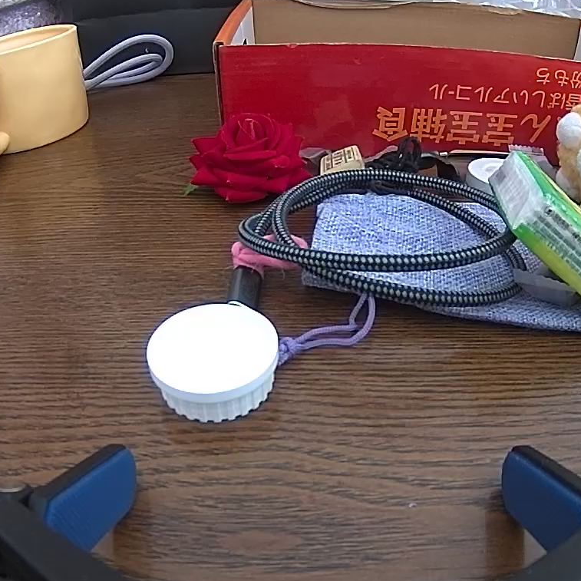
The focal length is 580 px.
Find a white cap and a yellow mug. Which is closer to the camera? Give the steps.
White cap: at (212, 358), depth ~ 17.2 cm
Yellow mug: at (20, 95), depth ~ 33.8 cm
Depths: 17.2 < 33.8
Closer: white cap
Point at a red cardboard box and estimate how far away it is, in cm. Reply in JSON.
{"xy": [370, 74], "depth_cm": 29.5}
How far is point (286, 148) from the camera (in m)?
0.281
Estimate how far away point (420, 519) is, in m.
0.147
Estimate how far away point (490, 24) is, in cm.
47.4
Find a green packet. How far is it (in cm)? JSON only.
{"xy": [575, 248], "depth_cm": 18.4}
